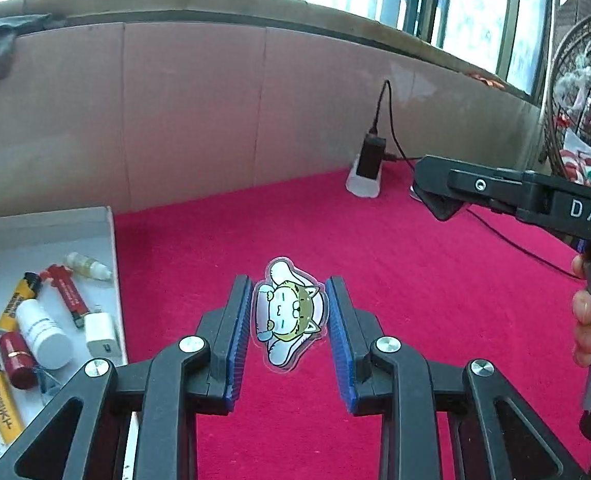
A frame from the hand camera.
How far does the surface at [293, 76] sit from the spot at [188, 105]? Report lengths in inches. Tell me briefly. Estimated: 6.5 inches.
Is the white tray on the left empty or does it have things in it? It has several small items in it, such as little bottles and tubes.
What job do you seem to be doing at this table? I seem to be moving small items between the table and the white tray, though one image doesn't show which way.
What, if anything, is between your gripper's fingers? A flat cartoon character cutout with a clear border is between my fingers.
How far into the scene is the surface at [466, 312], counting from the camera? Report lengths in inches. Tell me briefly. 12.6 inches from the camera.
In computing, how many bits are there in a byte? Eight bits.
